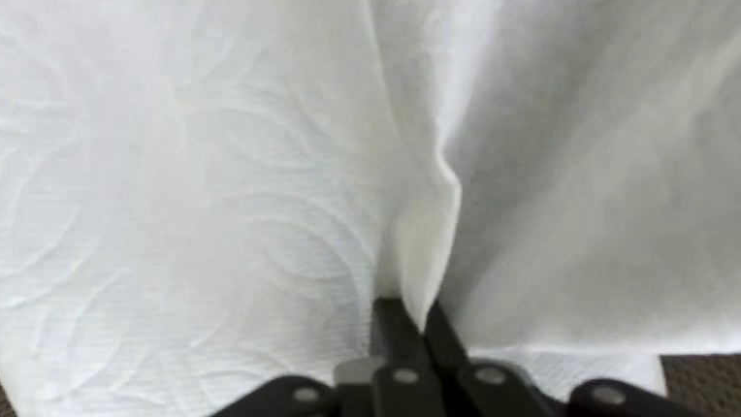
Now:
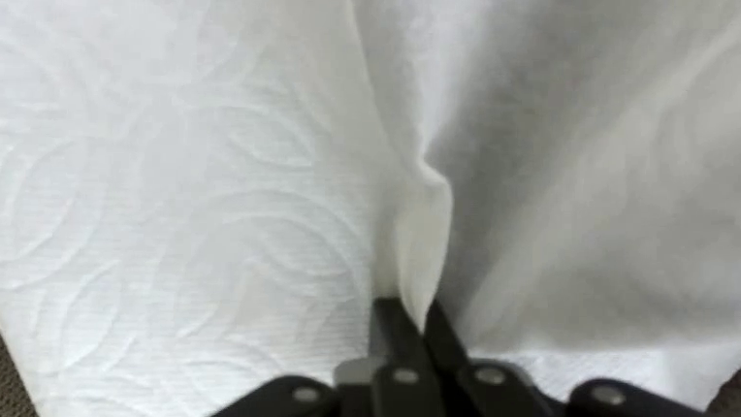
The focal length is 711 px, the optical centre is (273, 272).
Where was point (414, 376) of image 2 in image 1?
on the gripper
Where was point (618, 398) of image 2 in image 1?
on the gripper
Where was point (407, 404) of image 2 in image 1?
on the gripper
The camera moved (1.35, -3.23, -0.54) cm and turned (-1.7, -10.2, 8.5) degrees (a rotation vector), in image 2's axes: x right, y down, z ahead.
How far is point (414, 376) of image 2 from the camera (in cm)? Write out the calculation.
Same point in image 1: it moves with the camera, so can't triangulate
Estimated depth ≈ 12.6 cm
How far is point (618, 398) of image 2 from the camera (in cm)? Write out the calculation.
Same point in image 1: it moves with the camera, so can't triangulate
Estimated depth ≈ 11.8 cm
